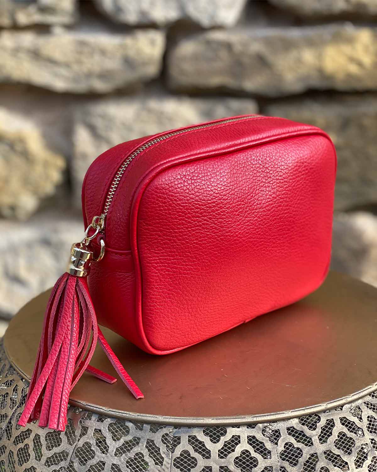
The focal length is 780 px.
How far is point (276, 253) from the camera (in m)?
0.558
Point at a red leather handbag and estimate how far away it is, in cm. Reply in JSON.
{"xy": [186, 245], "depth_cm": 50.8}
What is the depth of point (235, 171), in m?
0.524
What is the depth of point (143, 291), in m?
0.501
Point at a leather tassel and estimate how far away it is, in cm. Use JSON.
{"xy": [68, 346], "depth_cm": 49.2}
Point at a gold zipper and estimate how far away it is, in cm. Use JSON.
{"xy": [125, 164], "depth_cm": 51.0}
